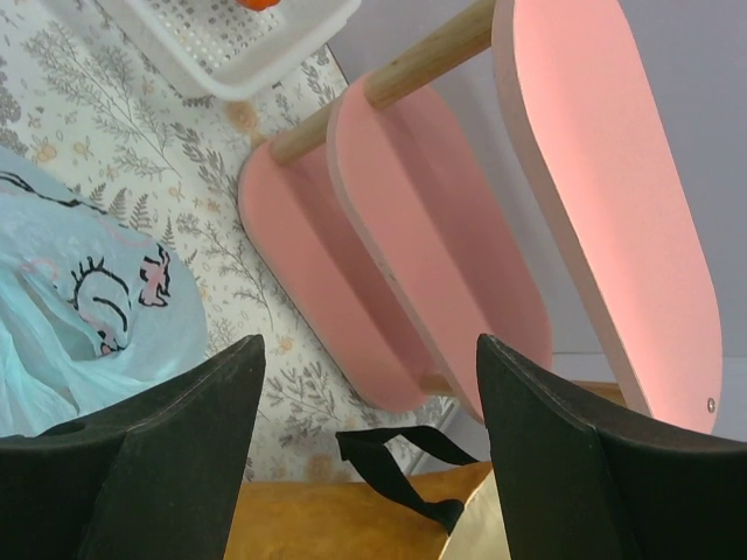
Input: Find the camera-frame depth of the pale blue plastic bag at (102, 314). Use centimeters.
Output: 25.1
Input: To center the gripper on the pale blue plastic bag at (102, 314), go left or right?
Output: left
